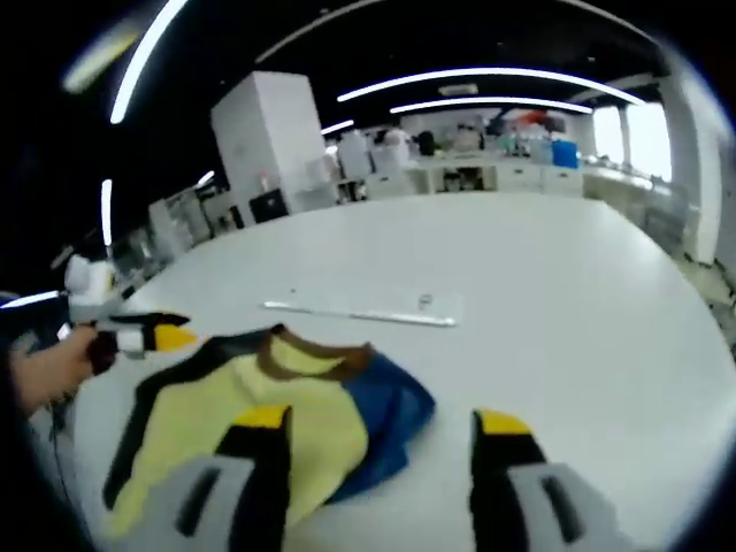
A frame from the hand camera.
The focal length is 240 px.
Work out how far the surface at (273, 308) is from the camera's viewpoint. Roughly is fine. -> Maybe 33 centimetres.
Give the depth of the surface at (445, 213) relative to the camera. Roughly is fine. -> The depth is 52 centimetres.
how far away is the surface at (386, 487) from the camera in this shot
Roughly is fine. -> It's 11 centimetres away.
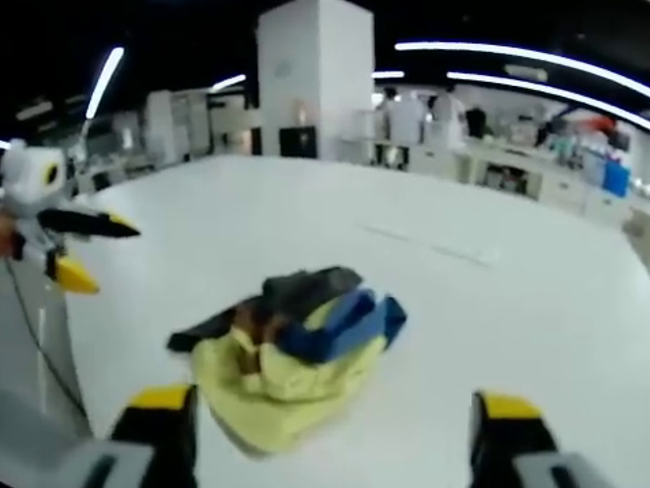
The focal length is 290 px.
Work out how far the surface at (461, 157) is from the camera's viewpoint. Roughly is fine. -> Maybe 239 centimetres.
Give the depth of the surface at (192, 274) relative to the camera. Roughly is fine. -> The depth is 43 centimetres.
how far away is the surface at (273, 176) from the camera in this shot
Roughly is fine. -> It's 112 centimetres away.
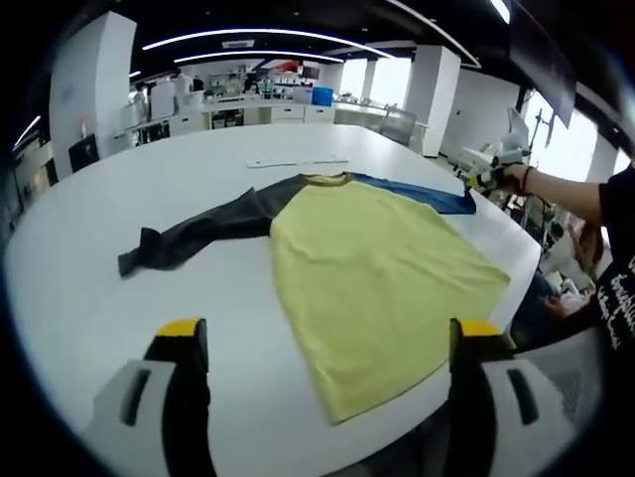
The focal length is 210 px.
Work out how far the surface at (182, 212) is from the camera's viewpoint. Roughly is fine. -> Maybe 32 centimetres.
Give the depth of the surface at (193, 307) relative to the camera. Roughly is fine. -> The depth is 19 centimetres.
how far away is the surface at (354, 98) from the camera in this shot
Roughly is fine. -> It's 461 centimetres away.
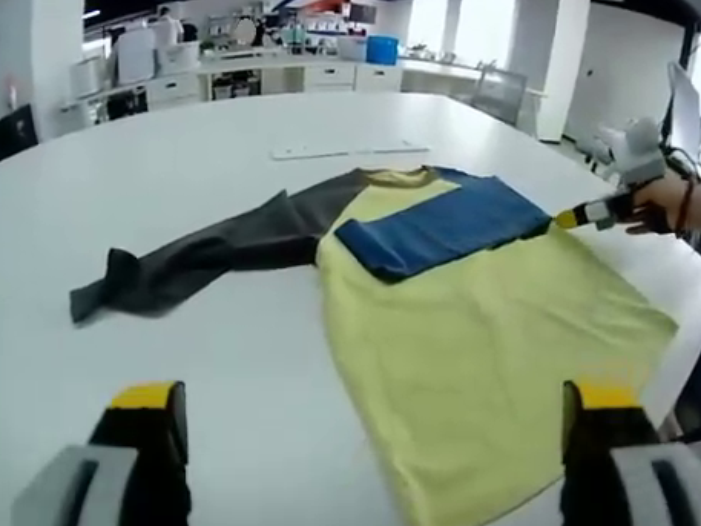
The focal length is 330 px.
Work out how far the surface at (548, 52) is from the camera's viewpoint. Roughly is fine. -> Maybe 282 centimetres.
Give the depth of the surface at (568, 25) relative to the camera. Roughly is fine. -> The depth is 252 centimetres.
how far away is the surface at (476, 0) from the camera in this shot
Roughly is fine. -> It's 392 centimetres away.
